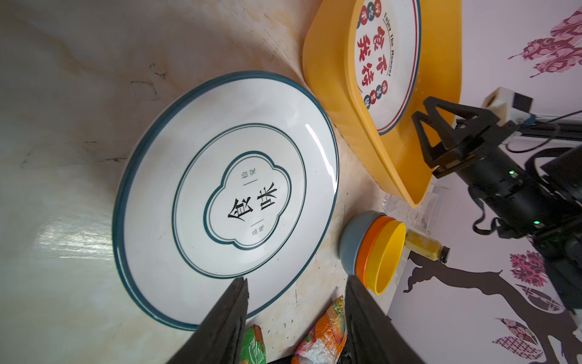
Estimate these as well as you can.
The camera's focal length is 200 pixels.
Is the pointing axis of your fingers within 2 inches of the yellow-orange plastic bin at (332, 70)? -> no
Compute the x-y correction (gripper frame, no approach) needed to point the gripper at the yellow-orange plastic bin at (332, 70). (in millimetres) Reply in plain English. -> The sideways and vertical offset from the gripper's axis to the yellow-orange plastic bin at (332, 70) is 35 millimetres right and 84 millimetres up.
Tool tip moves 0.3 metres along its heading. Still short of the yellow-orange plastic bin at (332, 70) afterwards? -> no
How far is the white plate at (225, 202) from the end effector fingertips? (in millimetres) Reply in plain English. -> Straight-line range from the fingertips to the white plate at (225, 202): 97 millimetres.
